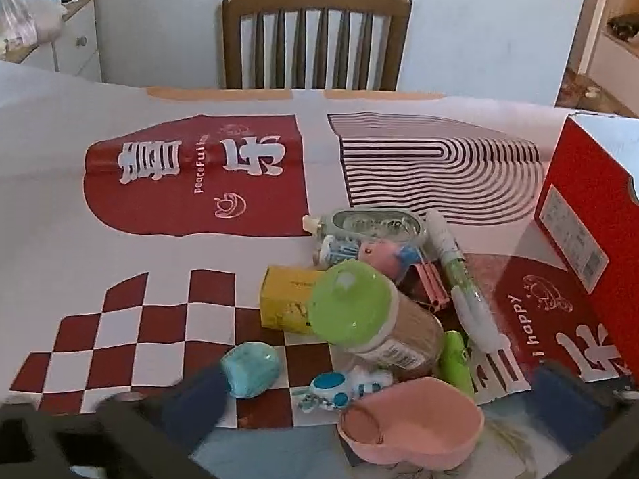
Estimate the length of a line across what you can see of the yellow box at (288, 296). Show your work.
True size: about 4.1 cm
Endpoints: (284, 330), (293, 267)
Size in pixels = sqrt((293 - 284)^2 + (330 - 267)^2) = 64 px
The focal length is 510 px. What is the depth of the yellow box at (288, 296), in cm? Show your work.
Distance from the camera = focal length * true size / size in pixels = 510 * 4.1 / 64 = 32.7 cm
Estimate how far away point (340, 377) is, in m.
0.285
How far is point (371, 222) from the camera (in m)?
0.399
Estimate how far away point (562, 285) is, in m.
0.391
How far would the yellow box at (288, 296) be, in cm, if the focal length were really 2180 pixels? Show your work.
Distance from the camera = focal length * true size / size in pixels = 2180 * 4.1 / 64 = 139.7 cm
